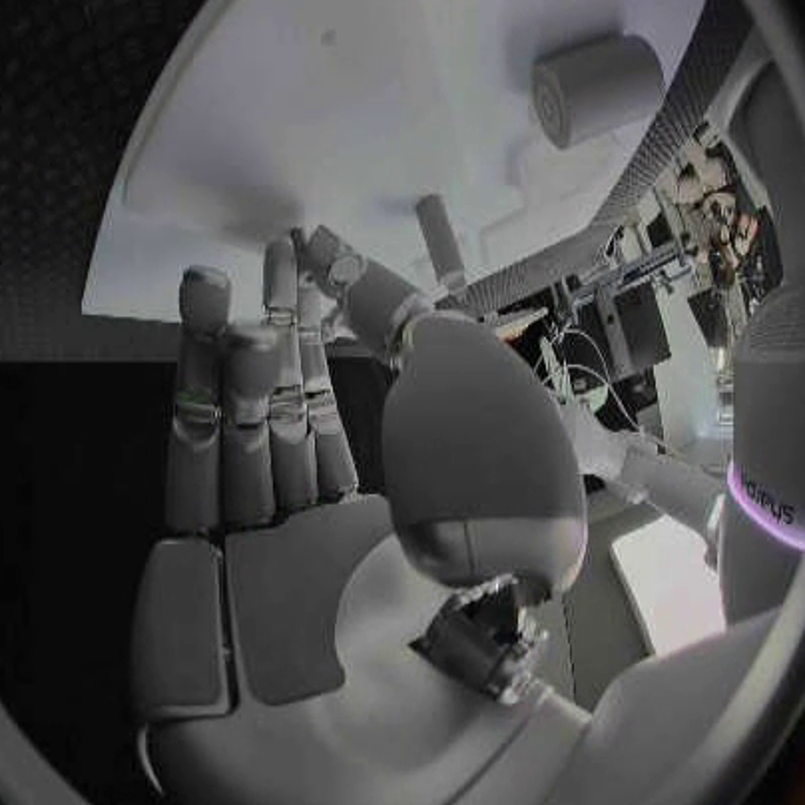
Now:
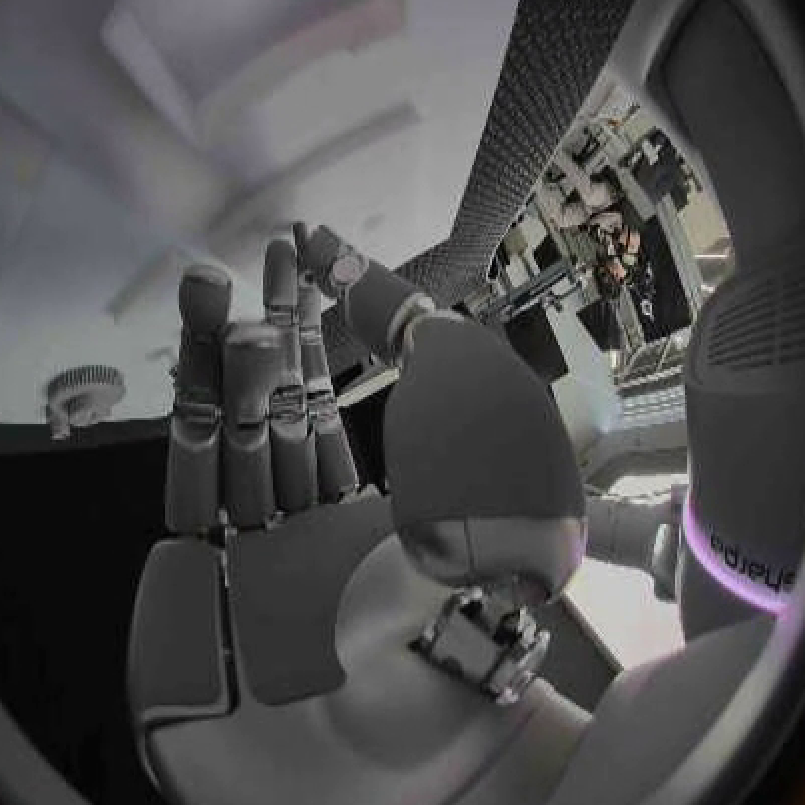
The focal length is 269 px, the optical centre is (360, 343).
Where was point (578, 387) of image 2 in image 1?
[680, 380]
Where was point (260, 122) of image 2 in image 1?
[534, 190]
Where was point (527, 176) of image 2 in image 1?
[641, 191]
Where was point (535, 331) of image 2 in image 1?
[643, 311]
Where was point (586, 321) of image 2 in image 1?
[696, 310]
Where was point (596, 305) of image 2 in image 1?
[707, 295]
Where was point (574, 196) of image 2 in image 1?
[690, 169]
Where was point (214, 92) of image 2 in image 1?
[528, 181]
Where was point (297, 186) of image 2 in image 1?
[532, 212]
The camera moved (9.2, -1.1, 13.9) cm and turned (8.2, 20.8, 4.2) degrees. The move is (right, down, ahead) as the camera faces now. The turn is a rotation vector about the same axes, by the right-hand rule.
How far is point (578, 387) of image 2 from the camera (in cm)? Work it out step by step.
In image 1: (680, 380)
Lens distortion: too large to triangulate
Depth ≈ 302.2 cm
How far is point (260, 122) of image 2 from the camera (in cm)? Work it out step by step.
In image 1: (534, 190)
Lens distortion: too large to triangulate
Depth ≈ 7.8 cm
